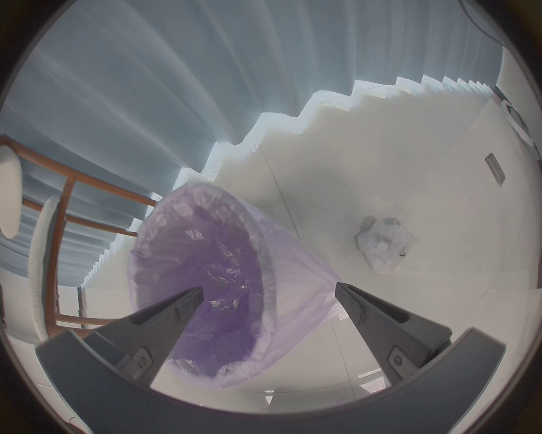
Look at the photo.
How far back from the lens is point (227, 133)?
397 millimeters.
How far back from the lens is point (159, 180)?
455 millimeters.
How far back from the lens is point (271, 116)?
454 millimeters.
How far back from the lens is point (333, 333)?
242 millimeters.
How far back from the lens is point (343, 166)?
341 millimeters.
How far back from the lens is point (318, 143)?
380 millimeters.
